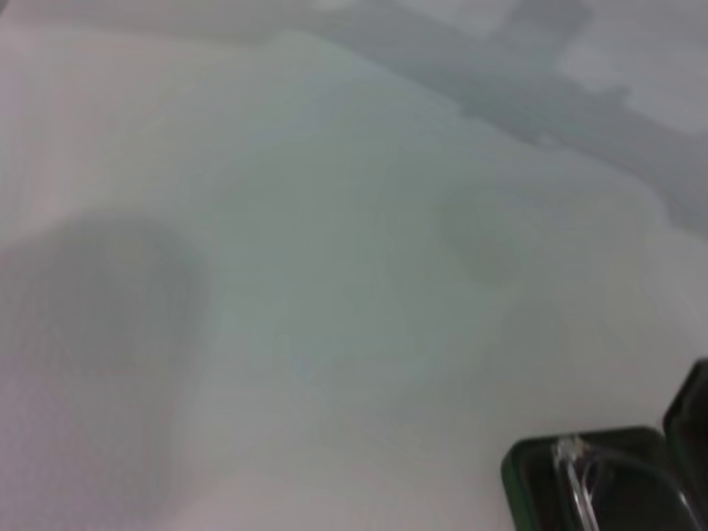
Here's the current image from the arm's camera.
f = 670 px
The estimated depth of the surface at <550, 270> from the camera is 12.2 in.
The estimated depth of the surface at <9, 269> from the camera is 10.6 in.
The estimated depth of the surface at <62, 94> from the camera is 13.2 in.
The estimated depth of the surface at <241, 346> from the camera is 10.4 in.
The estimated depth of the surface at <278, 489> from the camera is 9.2 in.
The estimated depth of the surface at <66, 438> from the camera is 9.3 in.
